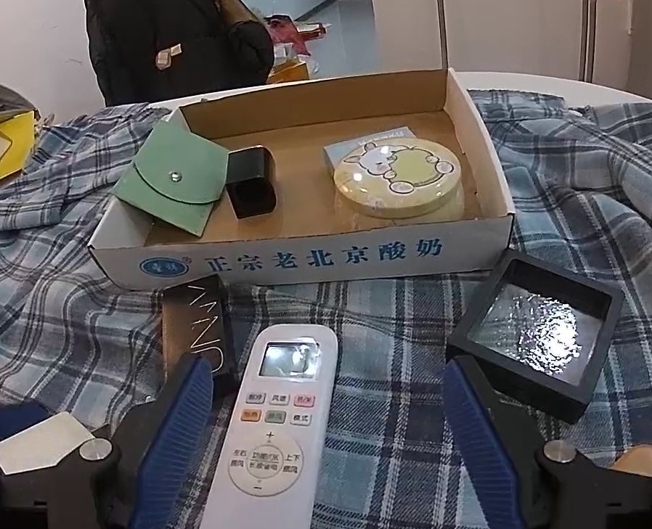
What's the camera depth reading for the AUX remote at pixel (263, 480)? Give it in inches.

5.9 inches

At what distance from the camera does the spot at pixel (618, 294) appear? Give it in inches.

7.1 inches

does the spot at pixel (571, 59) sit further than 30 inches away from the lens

yes

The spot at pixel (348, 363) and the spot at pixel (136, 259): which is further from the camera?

the spot at pixel (136, 259)

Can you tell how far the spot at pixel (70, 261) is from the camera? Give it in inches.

11.4 inches

